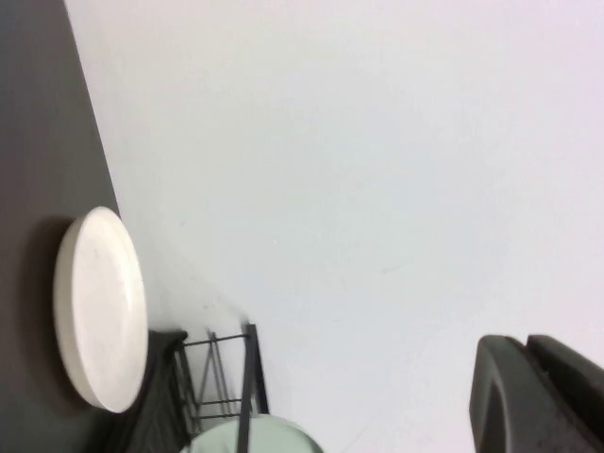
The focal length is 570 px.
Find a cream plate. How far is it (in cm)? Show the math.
Position in the image: (99, 292)
Edge pixels: (91, 211), (108, 408)
Apparent size = √((108 - 91)² + (408 - 211)²) = 198 px
Real size ≈ 17.8 cm
Depth = focal length · real size / apparent size = 570 · 17.8 / 198 = 51.2 cm
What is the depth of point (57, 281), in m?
0.460
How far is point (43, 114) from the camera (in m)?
0.504
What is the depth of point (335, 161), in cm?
65.9
